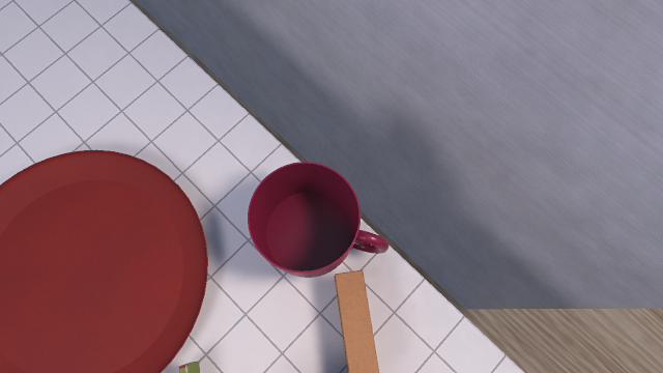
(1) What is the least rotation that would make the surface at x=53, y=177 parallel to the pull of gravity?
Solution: roughly 69 degrees
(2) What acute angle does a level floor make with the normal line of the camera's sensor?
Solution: roughly 75 degrees
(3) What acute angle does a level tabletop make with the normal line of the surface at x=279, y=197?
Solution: roughly 4 degrees
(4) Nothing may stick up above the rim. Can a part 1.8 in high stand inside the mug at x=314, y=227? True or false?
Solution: true
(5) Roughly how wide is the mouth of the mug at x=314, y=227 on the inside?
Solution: roughly 3.6 in
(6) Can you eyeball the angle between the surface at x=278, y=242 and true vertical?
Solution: roughly 90 degrees
